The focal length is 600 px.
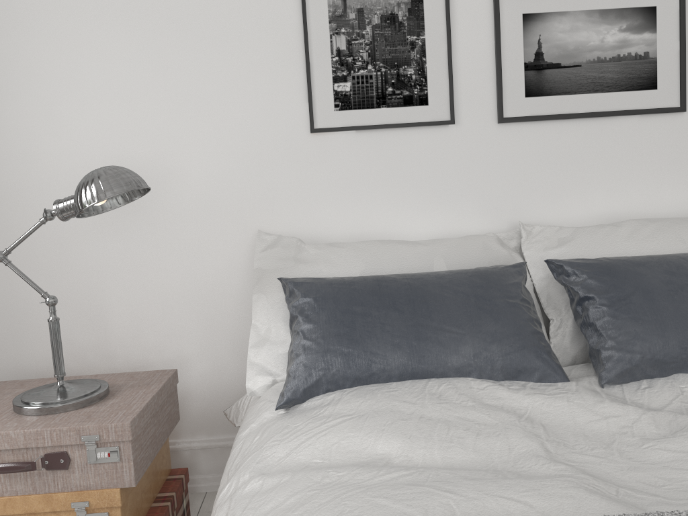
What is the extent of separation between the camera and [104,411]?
1.70 m

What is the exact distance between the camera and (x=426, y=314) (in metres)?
1.72

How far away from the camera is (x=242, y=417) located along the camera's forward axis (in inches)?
80.1

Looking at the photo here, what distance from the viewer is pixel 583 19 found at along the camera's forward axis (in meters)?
2.23

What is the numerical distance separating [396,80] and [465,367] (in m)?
1.14

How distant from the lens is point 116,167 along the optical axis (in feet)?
5.64

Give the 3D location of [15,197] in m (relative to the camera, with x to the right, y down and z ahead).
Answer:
(-1.23, -0.23, 2.23)

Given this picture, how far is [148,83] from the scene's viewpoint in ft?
7.24

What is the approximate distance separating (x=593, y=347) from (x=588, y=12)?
1.29 meters

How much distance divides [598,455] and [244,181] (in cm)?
151

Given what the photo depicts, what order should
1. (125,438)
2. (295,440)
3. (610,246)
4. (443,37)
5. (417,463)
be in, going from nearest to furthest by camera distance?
1. (417,463)
2. (295,440)
3. (125,438)
4. (610,246)
5. (443,37)

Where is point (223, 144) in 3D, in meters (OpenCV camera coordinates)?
(-0.45, -0.43, 2.24)

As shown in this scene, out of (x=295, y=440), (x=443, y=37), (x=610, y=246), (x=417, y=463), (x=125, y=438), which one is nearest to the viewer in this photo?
(x=417, y=463)

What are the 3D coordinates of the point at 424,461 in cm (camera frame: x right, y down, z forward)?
(18, 45, 131)

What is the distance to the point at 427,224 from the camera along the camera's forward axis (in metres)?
2.29

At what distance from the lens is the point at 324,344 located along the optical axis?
1671 mm

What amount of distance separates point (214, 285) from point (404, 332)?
36.0 inches

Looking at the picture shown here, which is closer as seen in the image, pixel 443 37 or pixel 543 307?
pixel 543 307

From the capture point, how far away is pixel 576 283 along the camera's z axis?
6.13ft

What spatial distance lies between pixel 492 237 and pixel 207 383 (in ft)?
4.01

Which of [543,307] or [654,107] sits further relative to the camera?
[654,107]

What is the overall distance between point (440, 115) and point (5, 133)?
1.62 meters

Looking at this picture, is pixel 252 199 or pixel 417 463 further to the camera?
pixel 252 199
